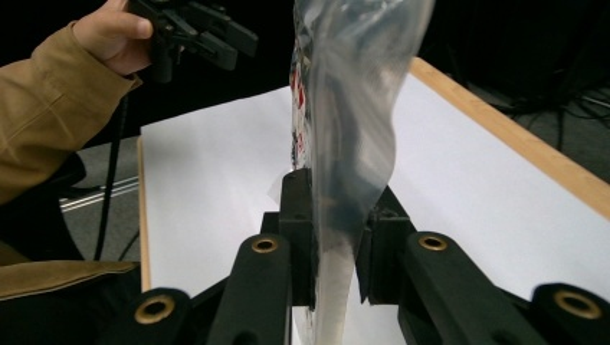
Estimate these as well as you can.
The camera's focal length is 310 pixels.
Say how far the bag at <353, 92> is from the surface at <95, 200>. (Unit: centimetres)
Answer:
154.8
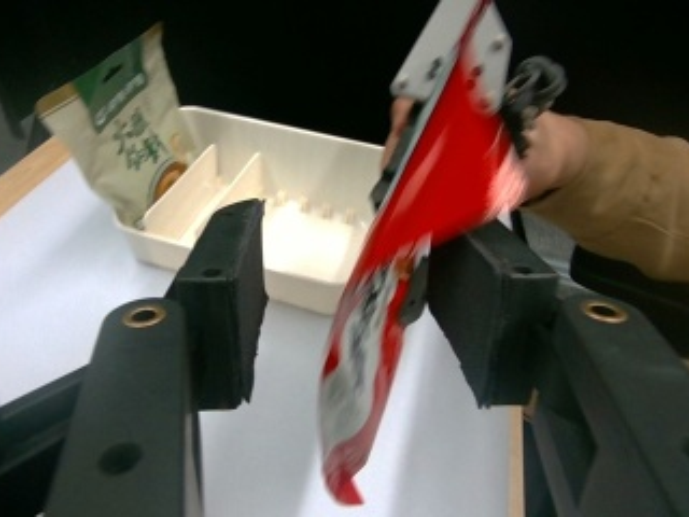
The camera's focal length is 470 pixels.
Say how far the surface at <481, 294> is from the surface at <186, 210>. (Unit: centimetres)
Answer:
39.6
